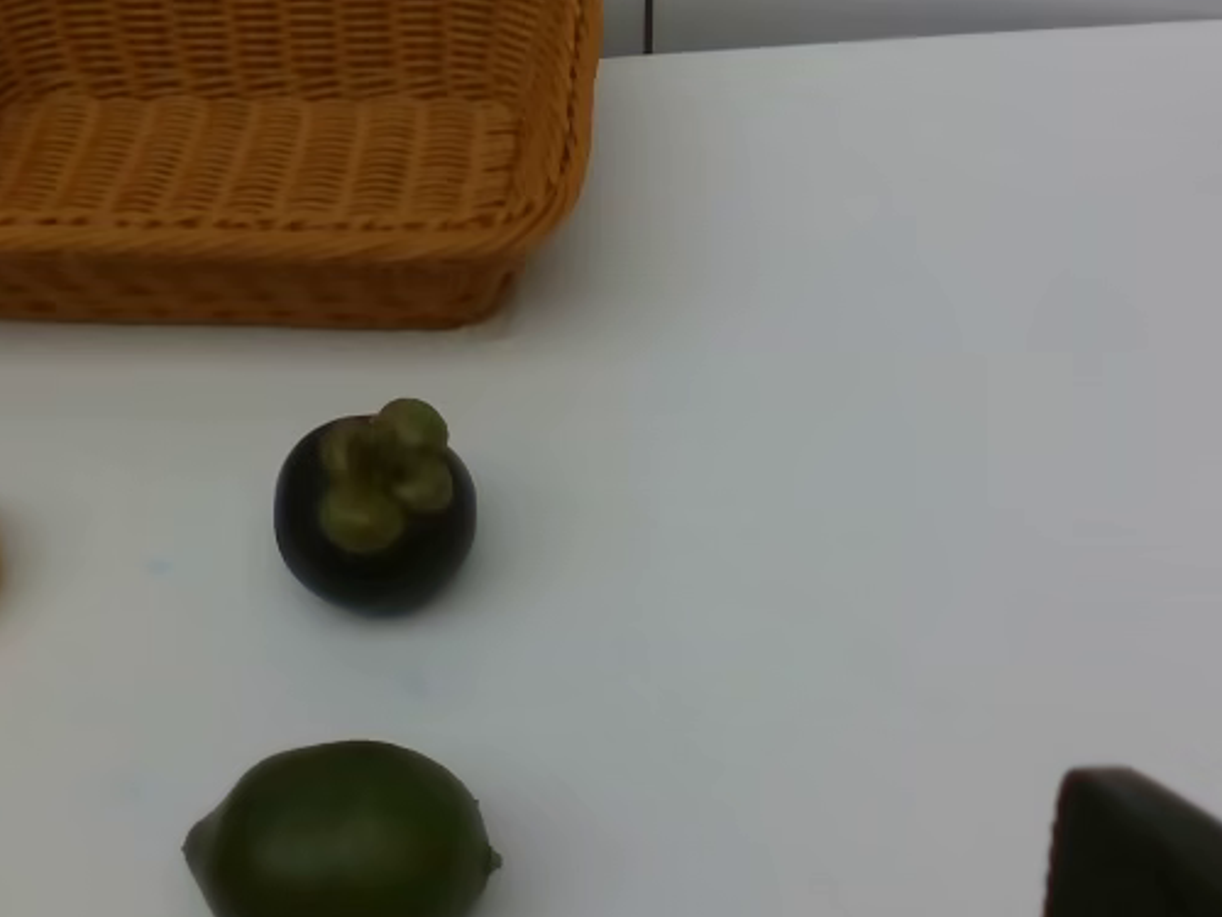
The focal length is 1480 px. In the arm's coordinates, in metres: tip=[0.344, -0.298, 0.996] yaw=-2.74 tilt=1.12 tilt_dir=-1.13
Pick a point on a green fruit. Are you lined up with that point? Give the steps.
Green fruit: at (343, 854)
Spot straight below the gripper: below the picture
Error right in the picture ≈ -0.039 m
Error up in the picture ≈ 0.113 m
Picture right, in the arm's axes = (cos(yaw), sin(yaw)) = (cos(-2.74), sin(-2.74)) = (-0.920, -0.391)
Picture up, in the arm's axes = (-sin(yaw), cos(yaw)) = (0.391, -0.920)
Move = error right × picture right + error up × picture up = -0.039 × (-0.920, -0.391) + 0.113 × (0.391, -0.920) = (0.080, -0.089) m
Target = tip + move = (0.344, -0.298) + (0.080, -0.089) = (0.424, -0.387) m
Distance to move = √(0.080² + (-0.089)²) = 0.120 m
Lined up (within 0.02 m)? 0.120 ≥ 0.02, so no
